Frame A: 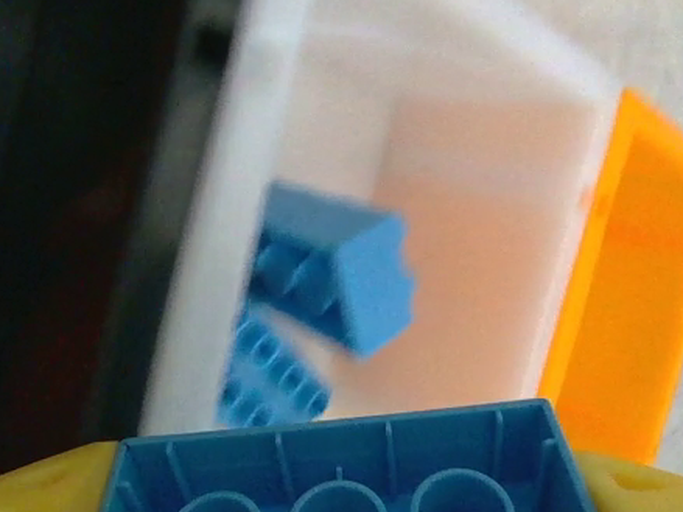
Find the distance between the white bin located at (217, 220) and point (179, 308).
About 1.6 centimetres.

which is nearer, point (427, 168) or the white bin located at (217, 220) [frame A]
The white bin located at (217, 220).

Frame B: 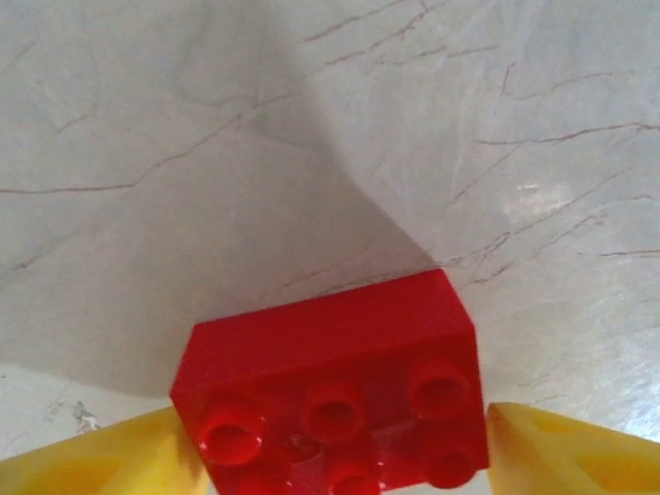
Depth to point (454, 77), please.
About 7.3 centimetres.

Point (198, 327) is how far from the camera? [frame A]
About 10.1 centimetres.

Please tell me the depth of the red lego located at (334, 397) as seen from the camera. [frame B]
About 7.1 centimetres.

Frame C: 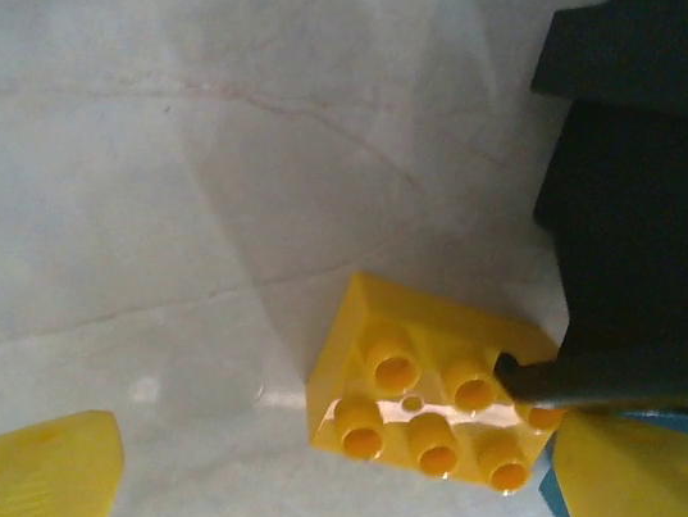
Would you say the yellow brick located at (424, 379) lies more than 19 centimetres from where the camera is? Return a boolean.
False

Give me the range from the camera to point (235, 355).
About 11.1 centimetres.

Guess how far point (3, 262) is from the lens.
About 9.8 centimetres.

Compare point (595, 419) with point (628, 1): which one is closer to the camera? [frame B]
Point (628, 1).

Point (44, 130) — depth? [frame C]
About 8.9 centimetres.

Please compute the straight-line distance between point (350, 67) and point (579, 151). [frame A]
About 8.0 centimetres.

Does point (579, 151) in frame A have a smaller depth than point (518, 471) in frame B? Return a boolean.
False

